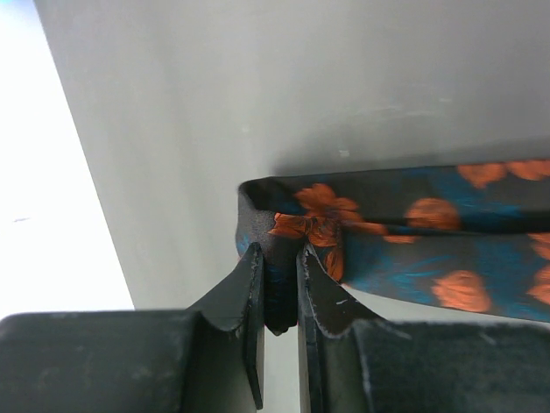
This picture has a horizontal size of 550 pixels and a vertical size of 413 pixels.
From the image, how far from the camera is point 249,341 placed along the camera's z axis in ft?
0.232

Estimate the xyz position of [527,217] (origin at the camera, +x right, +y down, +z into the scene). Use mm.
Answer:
(89, 4, 117)

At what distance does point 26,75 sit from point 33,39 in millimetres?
48

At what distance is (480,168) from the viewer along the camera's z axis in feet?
0.402

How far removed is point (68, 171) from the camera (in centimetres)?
50.4

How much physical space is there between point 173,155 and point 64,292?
1.190ft

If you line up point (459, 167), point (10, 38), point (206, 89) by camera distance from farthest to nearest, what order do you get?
point (10, 38), point (206, 89), point (459, 167)

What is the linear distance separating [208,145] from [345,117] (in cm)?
11.8

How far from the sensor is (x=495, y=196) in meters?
0.121

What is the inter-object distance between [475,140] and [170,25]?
0.691 ft

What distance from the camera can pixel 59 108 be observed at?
1.534 ft

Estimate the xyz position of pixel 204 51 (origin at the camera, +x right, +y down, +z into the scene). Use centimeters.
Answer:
(-4.5, -10.0, 22.1)

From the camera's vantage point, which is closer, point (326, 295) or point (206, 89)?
point (326, 295)

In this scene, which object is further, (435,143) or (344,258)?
(344,258)

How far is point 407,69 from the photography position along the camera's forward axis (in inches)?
5.40

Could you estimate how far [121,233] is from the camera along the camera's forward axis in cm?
43.9

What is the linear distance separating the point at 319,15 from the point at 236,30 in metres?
0.059

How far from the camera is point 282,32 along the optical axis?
0.572ft

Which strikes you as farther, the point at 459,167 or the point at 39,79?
the point at 39,79

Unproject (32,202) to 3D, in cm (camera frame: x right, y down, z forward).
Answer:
(-33.8, -0.5, 47.8)

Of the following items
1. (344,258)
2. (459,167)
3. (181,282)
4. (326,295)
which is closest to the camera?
(326,295)

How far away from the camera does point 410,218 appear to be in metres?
0.148

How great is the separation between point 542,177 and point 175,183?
258 millimetres
